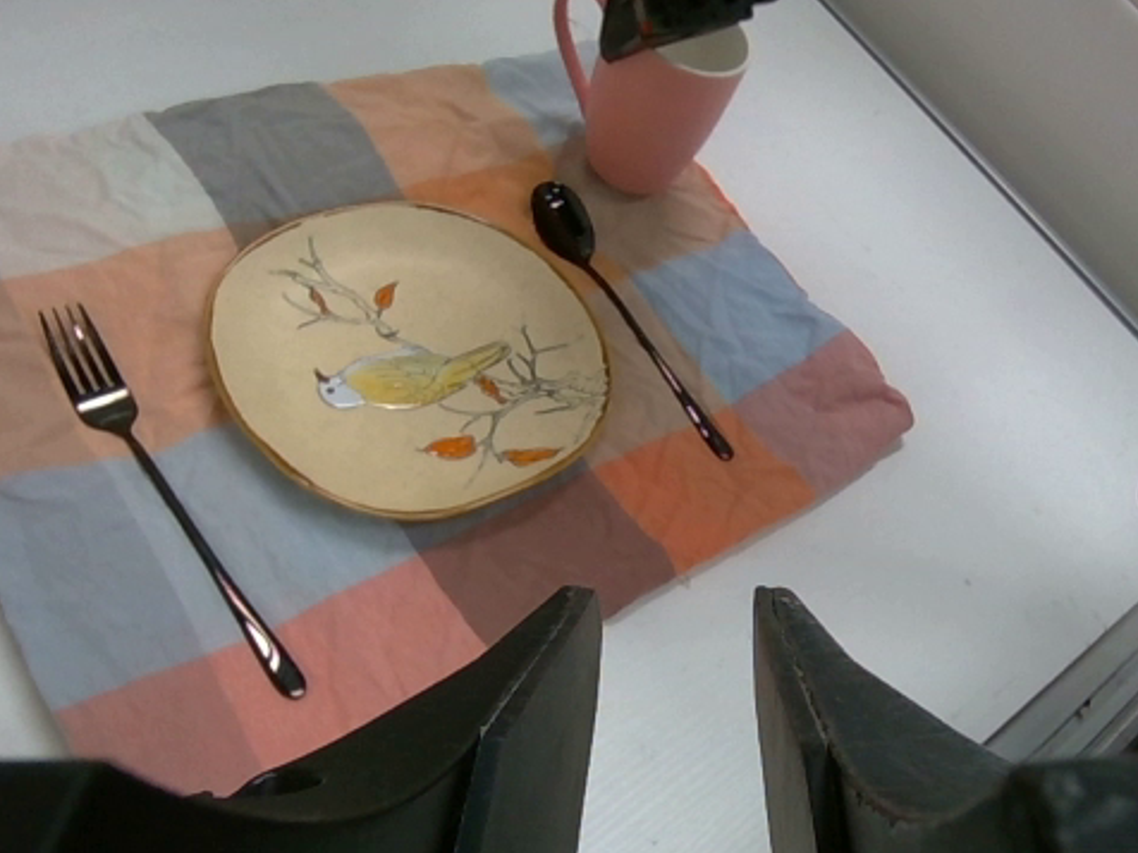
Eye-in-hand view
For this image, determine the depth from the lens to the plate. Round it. 19 in
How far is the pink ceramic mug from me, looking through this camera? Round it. 21 in
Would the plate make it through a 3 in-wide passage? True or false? False
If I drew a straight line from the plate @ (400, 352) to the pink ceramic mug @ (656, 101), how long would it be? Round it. 8 in
